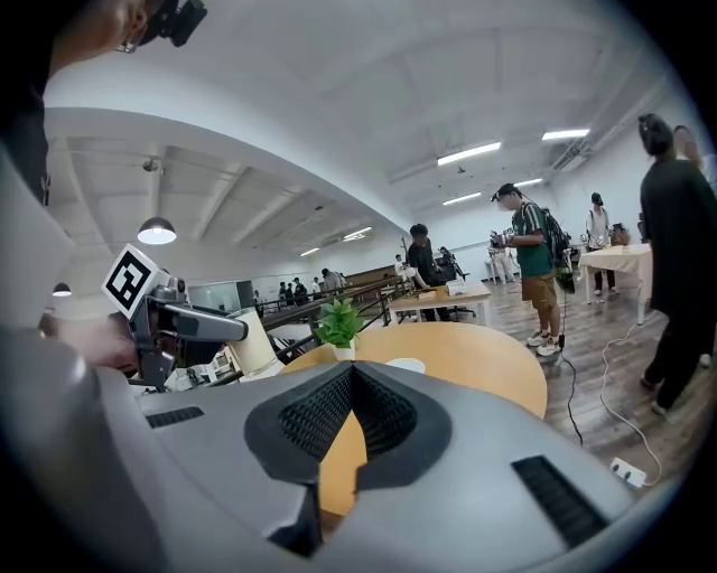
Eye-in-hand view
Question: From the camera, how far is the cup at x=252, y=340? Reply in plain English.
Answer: 0.6 feet from the camera.

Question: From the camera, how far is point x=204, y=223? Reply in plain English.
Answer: 12.3 feet from the camera.

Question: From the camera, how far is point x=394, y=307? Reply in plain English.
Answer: 5.6 feet from the camera.

